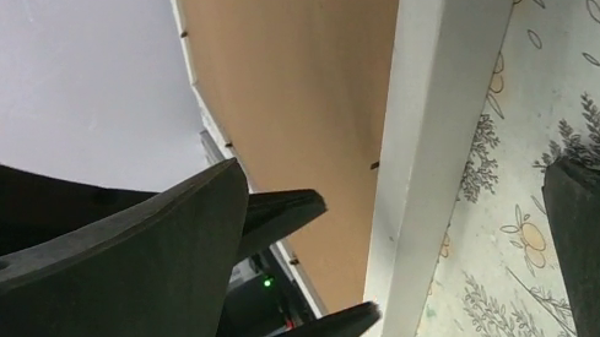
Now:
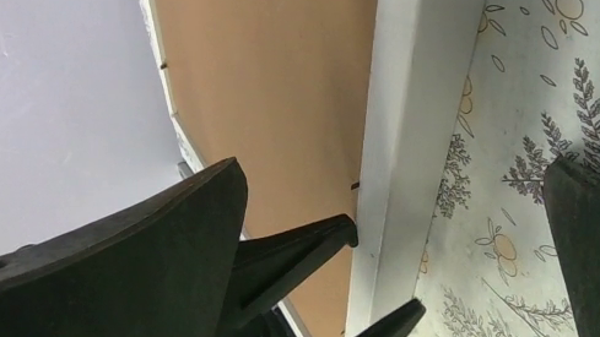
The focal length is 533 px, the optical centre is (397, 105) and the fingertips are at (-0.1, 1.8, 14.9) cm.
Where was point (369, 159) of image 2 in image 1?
[390, 140]
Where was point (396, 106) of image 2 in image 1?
[421, 83]
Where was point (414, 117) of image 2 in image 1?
[439, 97]
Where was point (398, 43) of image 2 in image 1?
[424, 16]
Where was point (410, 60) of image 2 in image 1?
[437, 36]
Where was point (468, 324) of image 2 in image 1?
[489, 312]
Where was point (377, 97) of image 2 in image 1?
[399, 76]
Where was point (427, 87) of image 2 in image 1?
[454, 65]
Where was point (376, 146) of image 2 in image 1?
[397, 127]
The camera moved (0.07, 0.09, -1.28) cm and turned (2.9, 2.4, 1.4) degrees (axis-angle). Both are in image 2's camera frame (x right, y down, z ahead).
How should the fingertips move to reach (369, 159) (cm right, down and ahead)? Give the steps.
Same point in image 1: (390, 140)
Lens distortion: small
Without the rotation = (390, 140) rotated by (-2.9, -2.4, -1.4) degrees = (369, 168)
Disparity in y = 168 − 159 = 9 px, too small to triangulate
Depth ≈ 19.4 cm
Right of the camera = (x − centre x) × depth ÷ focal length = (369 − 397) × 19.4 ÷ 533 = -1.0 cm
Down from the camera = (y − centre y) × depth ÷ focal length = (159 − 105) × 19.4 ÷ 533 = 2.0 cm
From the fingertips = (right, down, depth) − fingertips = (-1.0, 2.0, 19.4) − (-0.1, 1.8, 14.9) = (-0.9, 0.2, 4.5) cm
Would closing now pinch that exact spot? no
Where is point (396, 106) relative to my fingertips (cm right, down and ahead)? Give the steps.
Same point in image 1: (421, 83)
Lens distortion: small
Without the rotation = (421, 83) rotated by (-2.9, -2.4, -1.4) degrees = (398, 110)
Disparity in y = 110 − 106 = 4 px, too small to triangulate
Depth ≈ 16.8 cm
Right of the camera = (x − centre x) × depth ÷ focal length = (396 − 397) × 16.8 ÷ 533 = 0.0 cm
Down from the camera = (y − centre y) × depth ÷ focal length = (106 − 105) × 16.8 ÷ 533 = 0.0 cm
From the fingertips = (right, down, depth) − fingertips = (0.0, 0.0, 16.8) − (-0.1, 1.8, 14.9) = (0.1, -1.8, 1.9) cm
Would closing now pinch that exact spot? no
